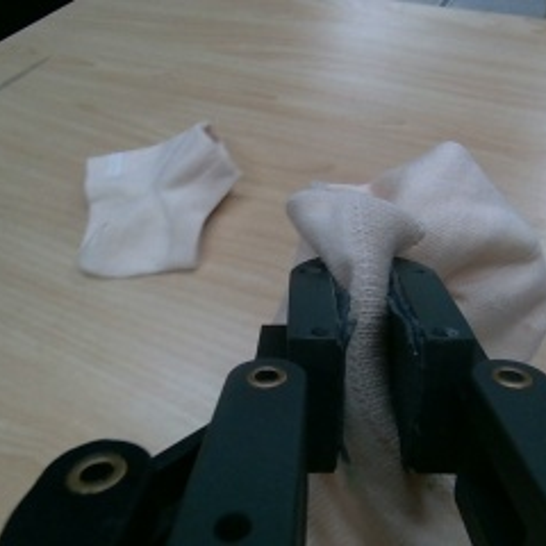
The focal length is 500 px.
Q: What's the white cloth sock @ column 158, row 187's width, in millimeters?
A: ~82 millimeters
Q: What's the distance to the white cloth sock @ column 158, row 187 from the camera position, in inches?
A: ~10.9 inches
